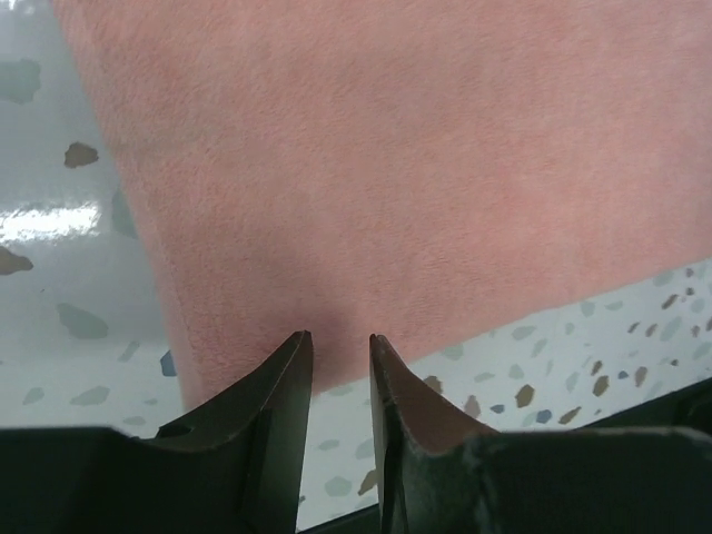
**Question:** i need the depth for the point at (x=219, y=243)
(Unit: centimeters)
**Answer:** 16.2 cm

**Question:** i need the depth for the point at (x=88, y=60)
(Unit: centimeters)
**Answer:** 12.9 cm

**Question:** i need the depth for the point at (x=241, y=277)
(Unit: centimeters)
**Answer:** 17.0 cm

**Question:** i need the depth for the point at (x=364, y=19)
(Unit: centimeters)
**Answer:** 15.1 cm

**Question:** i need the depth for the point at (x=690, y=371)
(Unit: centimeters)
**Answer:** 34.6 cm

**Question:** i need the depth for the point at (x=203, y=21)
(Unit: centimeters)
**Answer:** 13.5 cm

